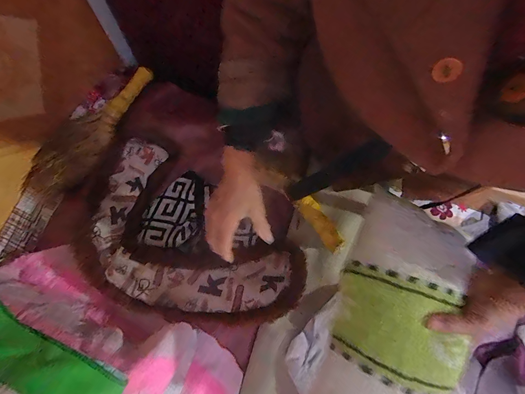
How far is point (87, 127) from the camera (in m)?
0.579
